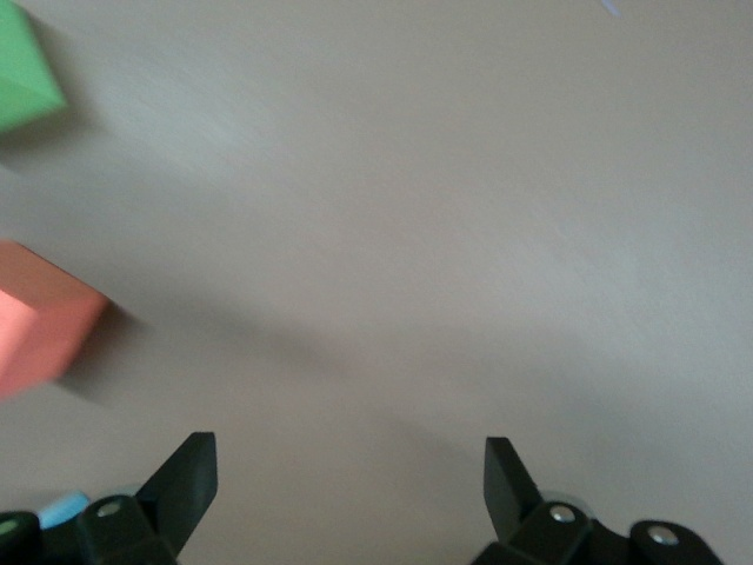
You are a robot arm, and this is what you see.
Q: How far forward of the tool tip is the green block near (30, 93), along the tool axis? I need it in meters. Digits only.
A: 0.095
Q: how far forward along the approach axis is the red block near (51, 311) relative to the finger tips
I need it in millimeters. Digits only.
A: 72
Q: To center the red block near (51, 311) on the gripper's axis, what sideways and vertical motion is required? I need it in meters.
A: left: 0.159 and up: 0.044
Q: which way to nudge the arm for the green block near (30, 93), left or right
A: left
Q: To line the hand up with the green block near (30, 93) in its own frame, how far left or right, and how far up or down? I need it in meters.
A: left: 0.179 and up: 0.160
